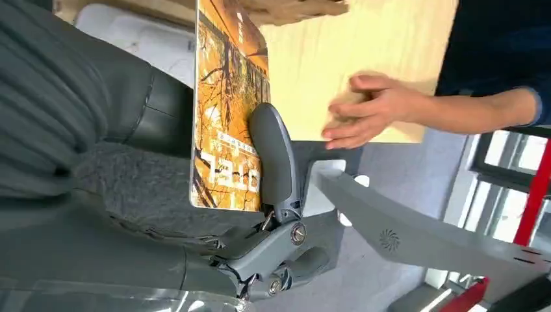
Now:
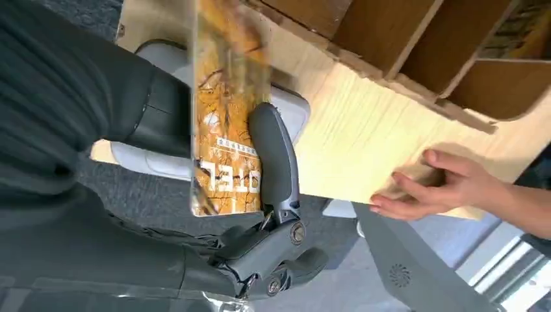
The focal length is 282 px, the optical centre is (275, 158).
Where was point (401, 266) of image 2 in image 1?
[388, 231]
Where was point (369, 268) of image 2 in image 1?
[365, 256]
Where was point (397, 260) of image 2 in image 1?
[383, 227]
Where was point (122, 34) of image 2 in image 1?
[60, 9]
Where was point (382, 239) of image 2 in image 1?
[363, 214]
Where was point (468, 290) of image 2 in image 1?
[449, 227]
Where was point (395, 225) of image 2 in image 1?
[369, 197]
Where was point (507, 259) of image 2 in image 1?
[476, 202]
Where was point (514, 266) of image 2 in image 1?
[484, 206]
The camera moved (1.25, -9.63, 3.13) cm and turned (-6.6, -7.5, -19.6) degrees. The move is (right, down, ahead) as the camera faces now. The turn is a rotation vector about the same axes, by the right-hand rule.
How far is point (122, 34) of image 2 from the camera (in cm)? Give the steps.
In image 1: (60, 9)
Lens distortion: small
Corrected for the turn = (60, 9) rotated by (6.6, 7.5, 19.6) degrees = (164, -81)
Parallax in y = -81 - 34 = -115 px
Pixels from centre = -81 - 158 = -239 px
Depth = (focal length * move down - pixels from centre * move ahead) / parallax = (282 * (-9.63) - (-239) * 3.13) / (-115) = (-2715.66 - (-748.07)) / (-115) = -1967.59 / (-115) = 17.1 cm
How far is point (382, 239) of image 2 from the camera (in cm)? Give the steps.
In image 1: (363, 214)
Lens distortion: small
Corrected for the turn = (363, 214) rotated by (6.6, 7.5, 19.6) degrees = (383, 216)
Parallax in y = 216 - 239 = -23 px
Pixels from centre = 216 - 158 = 58 px
Depth = (focal length * move down - pixels from centre * move ahead) / parallax = (282 * (-9.63) - 58 * 3.13) / (-23) = (-2715.66 - 181.54) / (-23) = -2897.2 / (-23) = 126.0 cm
